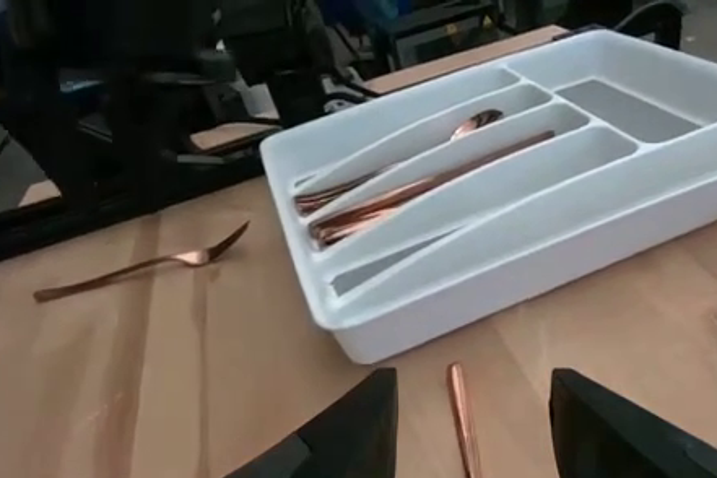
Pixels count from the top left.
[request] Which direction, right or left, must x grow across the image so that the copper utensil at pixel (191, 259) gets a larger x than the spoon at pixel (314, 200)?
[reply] Left
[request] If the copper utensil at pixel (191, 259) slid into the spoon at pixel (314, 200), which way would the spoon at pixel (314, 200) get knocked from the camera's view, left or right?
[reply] Right
